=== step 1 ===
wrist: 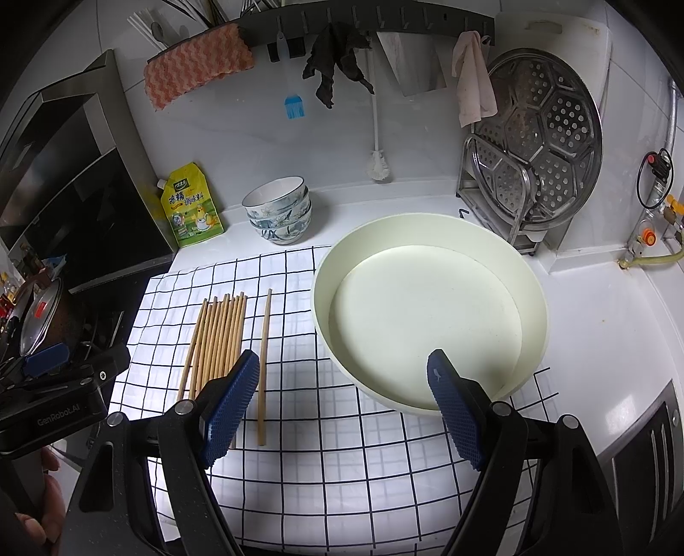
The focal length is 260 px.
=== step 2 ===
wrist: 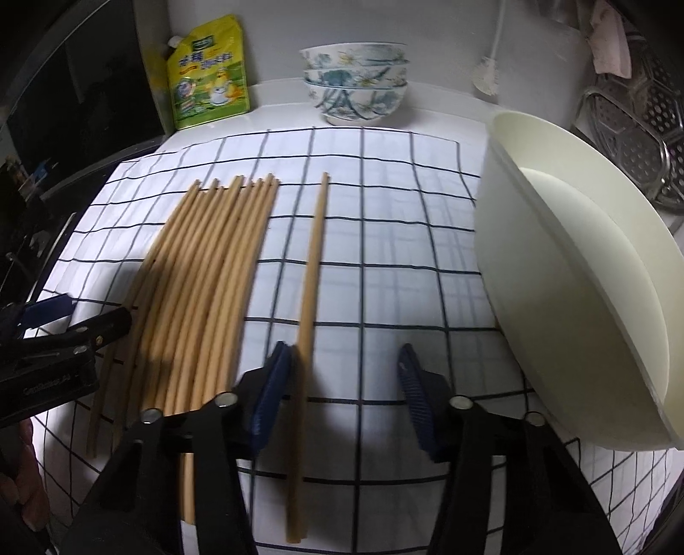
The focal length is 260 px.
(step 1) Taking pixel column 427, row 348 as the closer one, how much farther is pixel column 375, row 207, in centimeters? 23.4 cm.
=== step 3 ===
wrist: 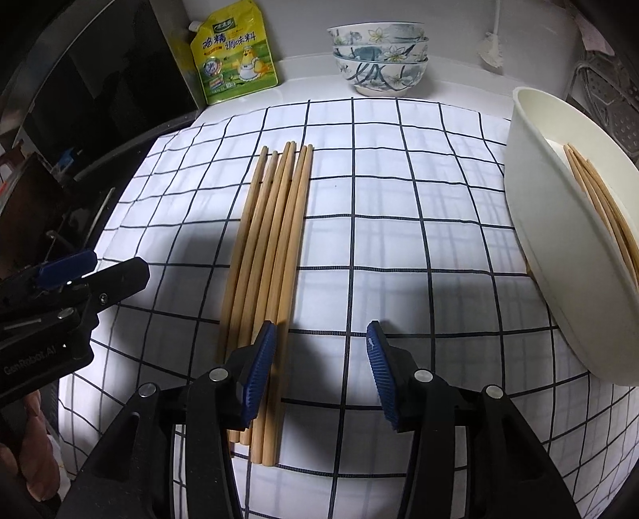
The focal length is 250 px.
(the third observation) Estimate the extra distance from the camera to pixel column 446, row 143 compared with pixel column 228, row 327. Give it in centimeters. 5.0 cm.
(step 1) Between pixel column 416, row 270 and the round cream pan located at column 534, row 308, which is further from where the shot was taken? Pixel column 416, row 270.
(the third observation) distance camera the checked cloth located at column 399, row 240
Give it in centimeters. 14.9 cm.
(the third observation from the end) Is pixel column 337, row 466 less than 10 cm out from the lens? No.
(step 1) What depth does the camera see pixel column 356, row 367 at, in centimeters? 29.3 cm.
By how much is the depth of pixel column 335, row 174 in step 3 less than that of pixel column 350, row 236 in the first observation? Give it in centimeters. 17.5 cm.
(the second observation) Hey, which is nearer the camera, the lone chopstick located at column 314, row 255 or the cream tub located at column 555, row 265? The cream tub.
